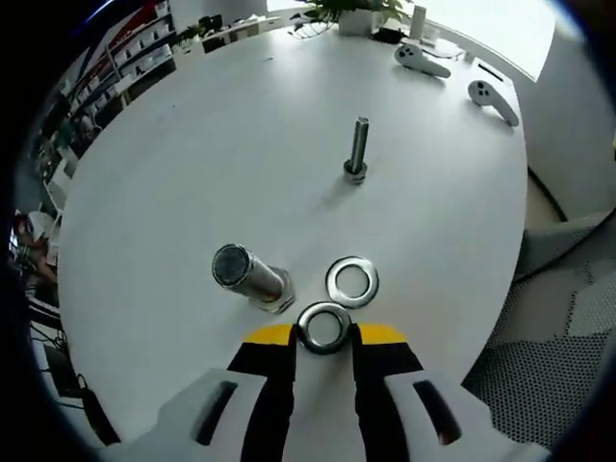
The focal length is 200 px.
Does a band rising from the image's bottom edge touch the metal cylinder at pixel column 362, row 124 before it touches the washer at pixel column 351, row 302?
No.
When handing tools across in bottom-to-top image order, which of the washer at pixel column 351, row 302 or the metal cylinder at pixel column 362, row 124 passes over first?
The washer.
